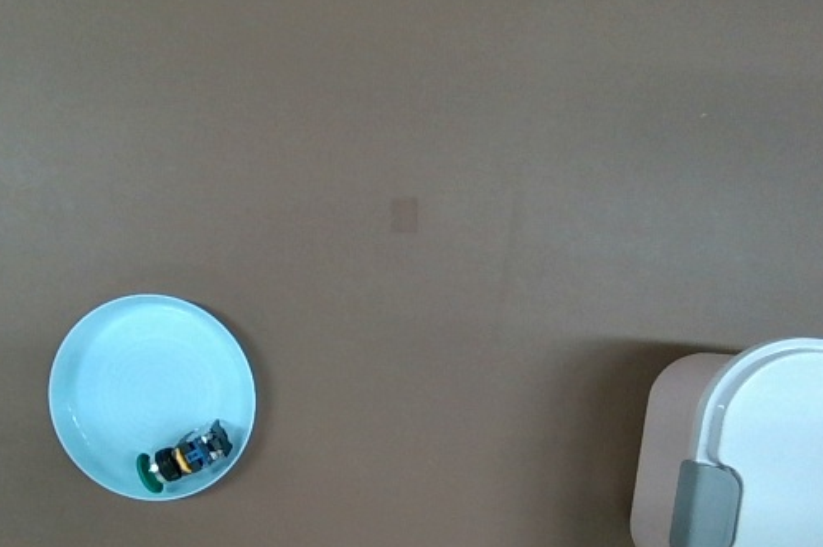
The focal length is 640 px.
### On a crowded shelf, which would be easier to squeeze into a gap, the blue plate at x=149, y=369 or the grey clip?
The grey clip.

### If the grey clip gets towed away from the middle of the image, which side goes first, left or right?
Right.

### Should the robot plan a wider path for the blue plate at x=149, y=369 than for the grey clip?
Yes.

